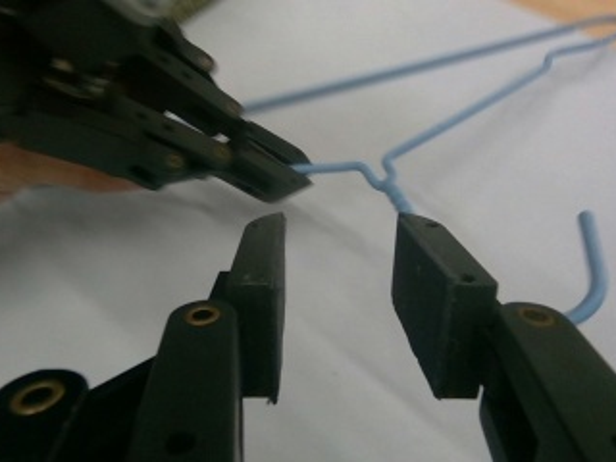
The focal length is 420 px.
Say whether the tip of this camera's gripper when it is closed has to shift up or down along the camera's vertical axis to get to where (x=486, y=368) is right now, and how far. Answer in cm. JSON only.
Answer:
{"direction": "down", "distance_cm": 1.8}

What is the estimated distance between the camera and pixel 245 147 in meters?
0.186

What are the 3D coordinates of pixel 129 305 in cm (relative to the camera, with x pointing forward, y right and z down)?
(20.2, -8.7, 3.6)

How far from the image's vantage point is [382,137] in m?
0.237

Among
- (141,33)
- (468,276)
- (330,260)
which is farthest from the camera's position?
(330,260)

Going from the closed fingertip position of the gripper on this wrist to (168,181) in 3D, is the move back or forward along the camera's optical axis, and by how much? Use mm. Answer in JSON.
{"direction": "forward", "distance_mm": 56}

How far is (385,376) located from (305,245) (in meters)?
0.072

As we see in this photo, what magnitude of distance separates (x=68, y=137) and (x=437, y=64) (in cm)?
21.2

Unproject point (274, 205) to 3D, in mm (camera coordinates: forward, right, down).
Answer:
(222, -18, -14)

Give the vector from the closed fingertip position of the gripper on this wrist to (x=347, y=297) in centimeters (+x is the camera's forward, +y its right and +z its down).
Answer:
(8.5, 1.1, 2.5)

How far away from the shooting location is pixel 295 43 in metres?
0.276

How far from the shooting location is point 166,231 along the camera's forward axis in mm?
219

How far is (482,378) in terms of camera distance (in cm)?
7.6

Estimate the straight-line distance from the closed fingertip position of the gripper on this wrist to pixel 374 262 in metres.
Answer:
0.095

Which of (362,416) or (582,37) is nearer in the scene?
(362,416)

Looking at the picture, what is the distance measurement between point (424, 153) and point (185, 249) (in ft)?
0.452

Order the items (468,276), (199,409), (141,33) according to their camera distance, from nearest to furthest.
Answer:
(199,409) → (468,276) → (141,33)

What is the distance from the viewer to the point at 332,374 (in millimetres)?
183

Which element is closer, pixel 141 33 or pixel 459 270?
pixel 459 270

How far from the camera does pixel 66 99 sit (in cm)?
14.3

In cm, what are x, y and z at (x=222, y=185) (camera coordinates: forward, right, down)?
(23.0, -4.7, -2.5)

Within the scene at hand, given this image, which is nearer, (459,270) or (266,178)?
(459,270)

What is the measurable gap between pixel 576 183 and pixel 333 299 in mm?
139

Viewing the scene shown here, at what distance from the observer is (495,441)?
0.223ft

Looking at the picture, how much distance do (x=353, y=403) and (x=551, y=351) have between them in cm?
12.9

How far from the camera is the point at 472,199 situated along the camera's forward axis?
0.708 ft

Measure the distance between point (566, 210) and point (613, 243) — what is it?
2.5cm
